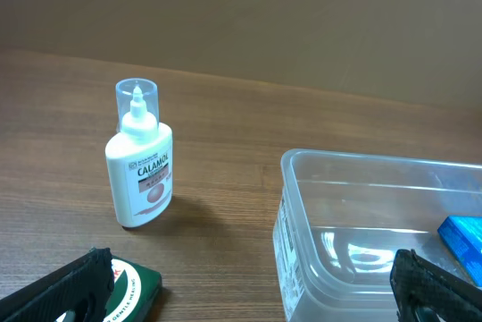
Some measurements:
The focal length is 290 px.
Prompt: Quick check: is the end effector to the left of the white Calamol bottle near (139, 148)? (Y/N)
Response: N

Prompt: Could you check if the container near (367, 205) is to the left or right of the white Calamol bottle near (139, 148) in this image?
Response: right

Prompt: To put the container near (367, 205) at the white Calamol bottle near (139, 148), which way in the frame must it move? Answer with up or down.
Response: up

